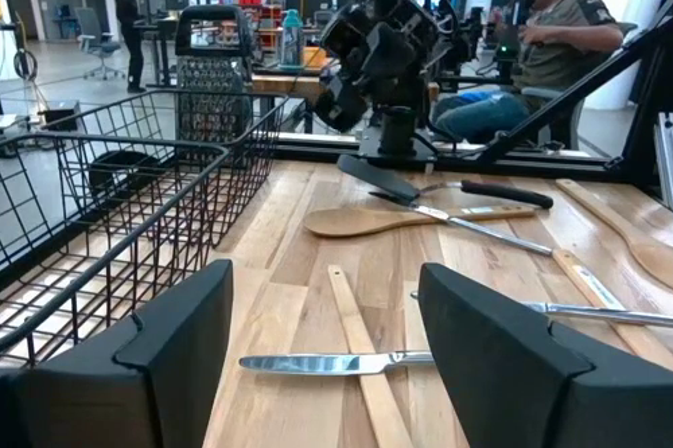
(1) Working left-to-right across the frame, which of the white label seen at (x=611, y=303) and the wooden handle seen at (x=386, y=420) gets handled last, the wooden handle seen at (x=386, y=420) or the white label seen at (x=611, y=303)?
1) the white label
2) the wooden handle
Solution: 1
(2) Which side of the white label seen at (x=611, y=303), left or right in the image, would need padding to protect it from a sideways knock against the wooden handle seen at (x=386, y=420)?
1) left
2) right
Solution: 1
